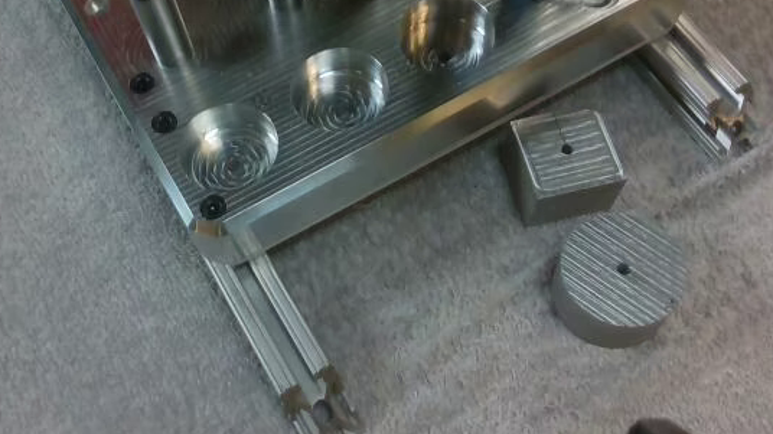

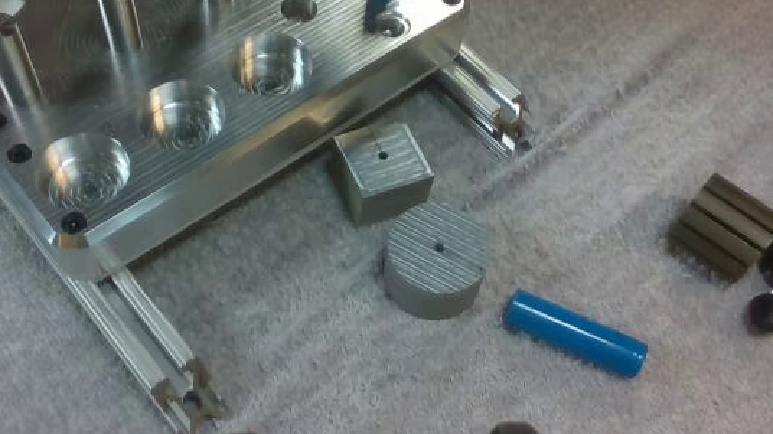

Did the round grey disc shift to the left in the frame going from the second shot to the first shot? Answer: no
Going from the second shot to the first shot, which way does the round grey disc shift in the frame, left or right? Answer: right
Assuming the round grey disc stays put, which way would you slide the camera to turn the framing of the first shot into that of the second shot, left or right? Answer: right
